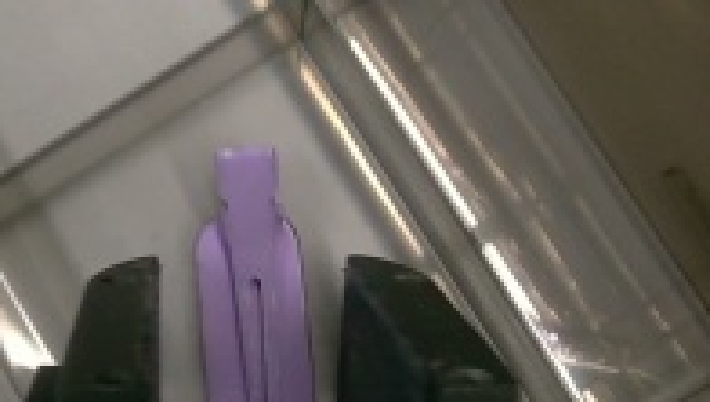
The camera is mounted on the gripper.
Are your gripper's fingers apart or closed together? The gripper's fingers are apart.
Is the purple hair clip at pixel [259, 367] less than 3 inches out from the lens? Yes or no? no
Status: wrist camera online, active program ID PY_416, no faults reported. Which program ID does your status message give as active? The active program ID is PY_416.
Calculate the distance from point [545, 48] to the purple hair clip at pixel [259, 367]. 2.6 inches
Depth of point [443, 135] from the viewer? 4.8 inches
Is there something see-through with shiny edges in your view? Yes, there is
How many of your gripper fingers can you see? Two fingers
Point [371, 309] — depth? 3.4 inches
